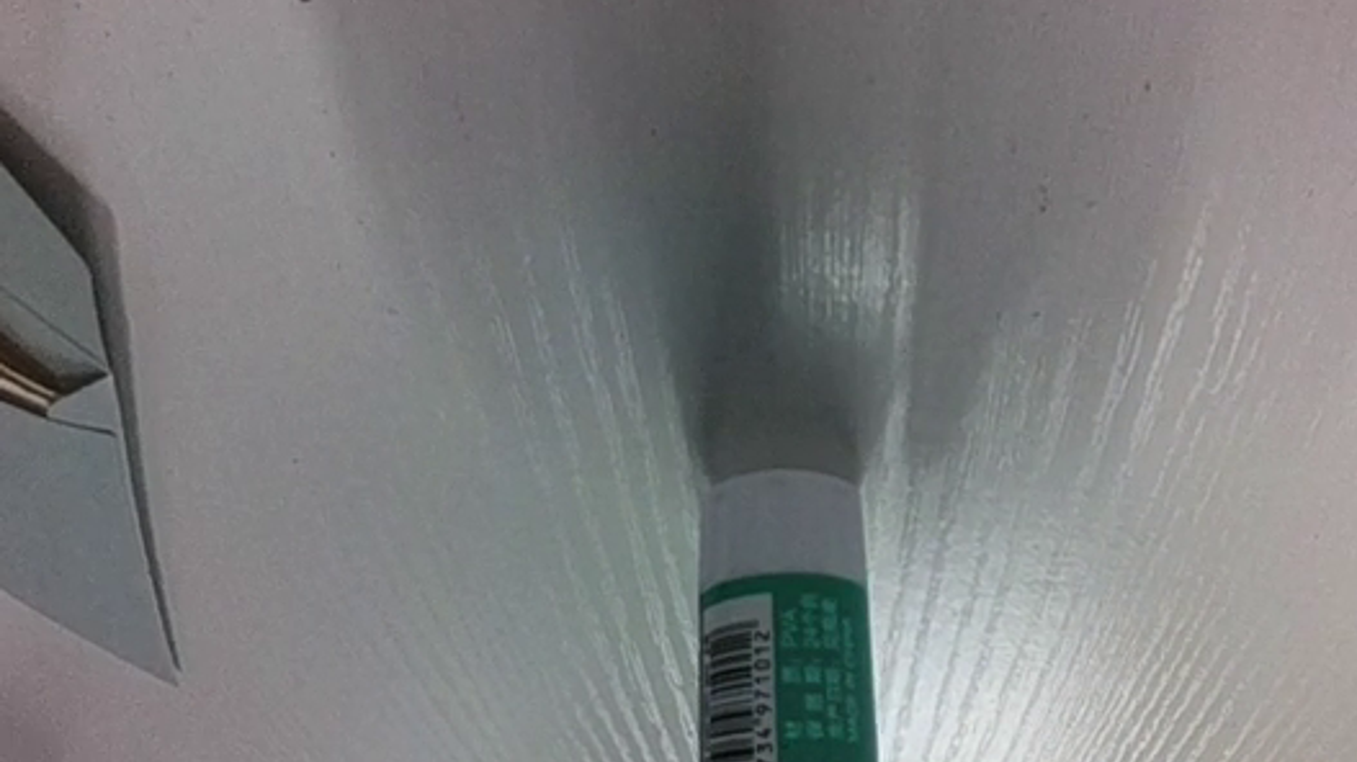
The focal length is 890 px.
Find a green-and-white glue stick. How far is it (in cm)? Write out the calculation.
Pixel: (786, 719)
Edge pixels: (702, 759), (877, 754)
Span in the image = √((877 − 702)² + (759 − 754)²) = 175 px
Real span ≈ 1.8 cm
Distance from the camera = focal length × real span ÷ span in the image = 890 × 1.8 ÷ 175 = 9.2 cm
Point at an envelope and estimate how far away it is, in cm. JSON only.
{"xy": [78, 565], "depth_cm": 14.0}
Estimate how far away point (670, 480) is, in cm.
11.0
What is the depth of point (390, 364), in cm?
10.0
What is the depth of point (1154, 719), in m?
0.139
